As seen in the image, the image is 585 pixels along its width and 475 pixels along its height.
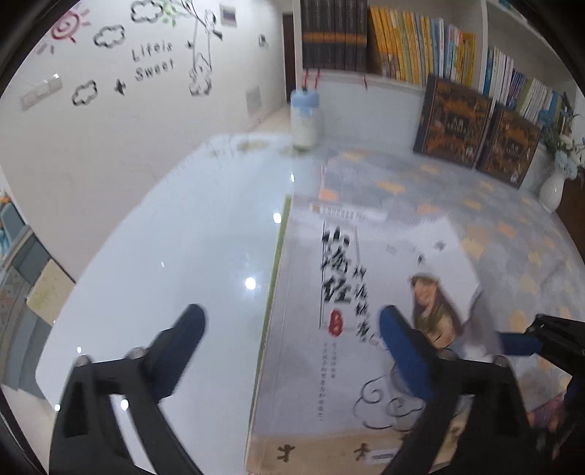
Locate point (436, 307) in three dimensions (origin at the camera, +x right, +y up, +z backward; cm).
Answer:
(11.0, -4.8, -13.8)

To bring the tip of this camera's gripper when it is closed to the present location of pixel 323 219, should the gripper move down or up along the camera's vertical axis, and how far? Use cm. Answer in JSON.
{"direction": "up", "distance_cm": 5.7}

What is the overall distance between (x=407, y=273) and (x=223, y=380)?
0.186 meters

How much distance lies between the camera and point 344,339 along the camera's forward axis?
12.8 cm

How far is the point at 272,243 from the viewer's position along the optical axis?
28.8 centimetres

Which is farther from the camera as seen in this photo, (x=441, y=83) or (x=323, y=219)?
(x=441, y=83)

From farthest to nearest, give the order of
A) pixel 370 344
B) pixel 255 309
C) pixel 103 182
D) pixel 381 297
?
pixel 103 182 > pixel 255 309 > pixel 381 297 > pixel 370 344

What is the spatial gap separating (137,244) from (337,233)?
309 millimetres

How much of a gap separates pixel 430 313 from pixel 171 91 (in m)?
1.903

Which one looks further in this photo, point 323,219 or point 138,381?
point 323,219

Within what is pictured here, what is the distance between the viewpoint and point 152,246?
0.297 metres

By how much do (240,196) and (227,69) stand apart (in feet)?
7.710

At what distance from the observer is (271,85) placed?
2.912 meters

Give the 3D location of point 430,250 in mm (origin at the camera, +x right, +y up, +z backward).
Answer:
(126, -6, -174)

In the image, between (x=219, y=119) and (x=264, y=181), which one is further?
(x=219, y=119)

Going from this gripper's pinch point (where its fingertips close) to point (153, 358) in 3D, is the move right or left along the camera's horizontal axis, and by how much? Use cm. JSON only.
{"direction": "left", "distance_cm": 4.7}

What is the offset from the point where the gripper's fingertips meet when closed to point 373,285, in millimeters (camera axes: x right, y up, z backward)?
(62, 4, -25)

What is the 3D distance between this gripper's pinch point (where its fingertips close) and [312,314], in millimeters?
19

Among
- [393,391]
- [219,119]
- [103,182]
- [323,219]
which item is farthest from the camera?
[219,119]

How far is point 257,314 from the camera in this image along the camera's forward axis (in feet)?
0.721

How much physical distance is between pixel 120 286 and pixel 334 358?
29.4 centimetres

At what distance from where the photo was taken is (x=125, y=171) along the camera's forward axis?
103.8 cm

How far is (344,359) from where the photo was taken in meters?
0.119

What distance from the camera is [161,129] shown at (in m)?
1.254

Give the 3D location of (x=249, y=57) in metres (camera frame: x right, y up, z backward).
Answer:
(-0.522, 2.405, -2.109)

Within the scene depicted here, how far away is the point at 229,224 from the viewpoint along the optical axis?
12.63 inches

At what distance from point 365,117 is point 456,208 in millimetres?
333
